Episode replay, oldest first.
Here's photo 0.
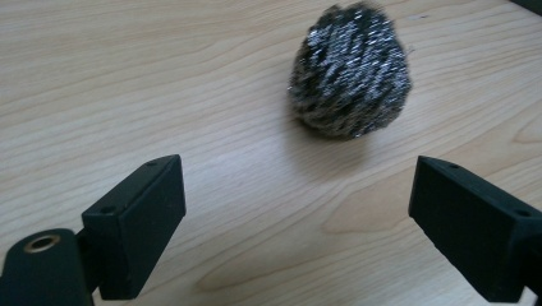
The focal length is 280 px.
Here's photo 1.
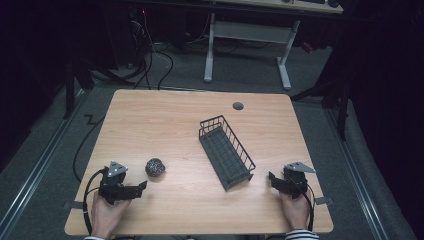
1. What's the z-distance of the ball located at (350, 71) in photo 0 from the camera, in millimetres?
118 millimeters
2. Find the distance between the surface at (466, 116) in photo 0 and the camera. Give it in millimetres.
168 millimeters
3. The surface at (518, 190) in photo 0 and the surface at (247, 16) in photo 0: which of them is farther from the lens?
The surface at (247, 16) in photo 0
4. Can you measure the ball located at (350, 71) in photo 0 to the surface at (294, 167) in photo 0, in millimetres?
54 millimeters
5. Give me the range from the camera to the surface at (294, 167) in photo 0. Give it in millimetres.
144 millimeters
